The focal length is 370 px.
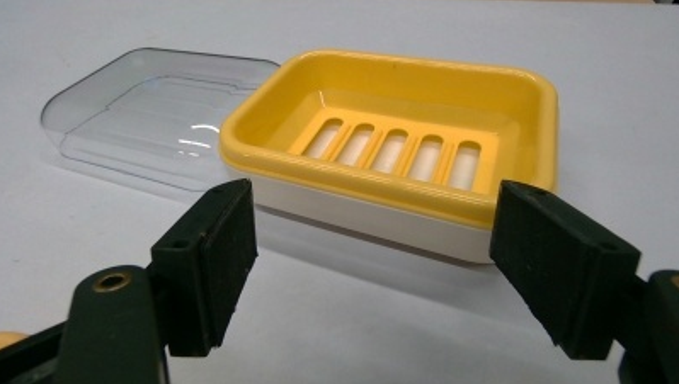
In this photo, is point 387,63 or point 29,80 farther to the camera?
point 29,80

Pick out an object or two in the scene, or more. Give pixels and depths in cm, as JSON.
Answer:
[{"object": "lid", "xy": [143, 114], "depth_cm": 23.8}, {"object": "dish", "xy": [388, 146], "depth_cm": 18.3}]

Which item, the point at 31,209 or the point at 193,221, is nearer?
the point at 193,221

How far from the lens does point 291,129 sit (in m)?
0.187

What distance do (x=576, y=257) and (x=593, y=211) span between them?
0.346ft

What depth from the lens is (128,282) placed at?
0.063 metres

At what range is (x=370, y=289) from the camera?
13.6 centimetres

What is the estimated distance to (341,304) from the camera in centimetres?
13.3

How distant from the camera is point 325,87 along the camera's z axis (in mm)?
202

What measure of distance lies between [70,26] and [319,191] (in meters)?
0.389

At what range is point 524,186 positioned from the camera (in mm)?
91

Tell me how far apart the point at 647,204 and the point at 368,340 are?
131mm

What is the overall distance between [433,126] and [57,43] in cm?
36.0

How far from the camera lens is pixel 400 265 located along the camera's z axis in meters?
0.143

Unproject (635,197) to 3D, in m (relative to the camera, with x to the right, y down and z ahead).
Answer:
(0.127, 0.003, 0.156)

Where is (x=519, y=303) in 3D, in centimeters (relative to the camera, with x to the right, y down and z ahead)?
(6.3, 3.9, 12.8)

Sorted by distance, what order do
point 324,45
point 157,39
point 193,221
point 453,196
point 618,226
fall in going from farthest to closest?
point 157,39 → point 324,45 → point 618,226 → point 453,196 → point 193,221

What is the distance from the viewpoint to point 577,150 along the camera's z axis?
180 mm
